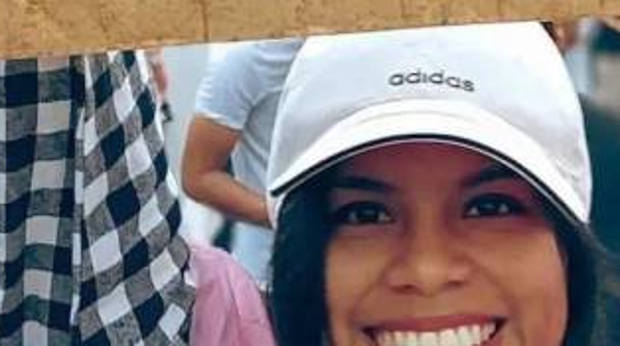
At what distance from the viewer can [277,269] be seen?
2.05 metres

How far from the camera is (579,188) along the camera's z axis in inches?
80.8

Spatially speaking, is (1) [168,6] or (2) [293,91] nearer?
(1) [168,6]

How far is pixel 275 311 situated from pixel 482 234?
0.19m

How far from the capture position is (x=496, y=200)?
2028mm

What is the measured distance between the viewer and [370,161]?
201 cm

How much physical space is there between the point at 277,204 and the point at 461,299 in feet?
0.63

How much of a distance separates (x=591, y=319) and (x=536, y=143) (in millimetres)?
179

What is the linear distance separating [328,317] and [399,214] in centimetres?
11

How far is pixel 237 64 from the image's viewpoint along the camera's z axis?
11.4 feet

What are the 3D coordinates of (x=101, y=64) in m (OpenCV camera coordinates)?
(-0.17, -0.09, 1.88)

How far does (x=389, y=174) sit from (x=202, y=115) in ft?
5.20

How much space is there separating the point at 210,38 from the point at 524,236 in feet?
1.38

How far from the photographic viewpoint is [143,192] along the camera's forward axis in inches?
76.1

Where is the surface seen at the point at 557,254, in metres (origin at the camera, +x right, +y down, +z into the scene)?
(0.21, 0.07, 2.03)

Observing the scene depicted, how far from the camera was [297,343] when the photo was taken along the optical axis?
202 centimetres

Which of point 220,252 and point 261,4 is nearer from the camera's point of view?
point 261,4

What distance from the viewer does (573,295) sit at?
2054mm

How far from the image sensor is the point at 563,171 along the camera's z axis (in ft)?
6.65

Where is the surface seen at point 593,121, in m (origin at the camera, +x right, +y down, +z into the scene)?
(0.44, -0.08, 3.67)

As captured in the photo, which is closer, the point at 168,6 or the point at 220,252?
the point at 168,6
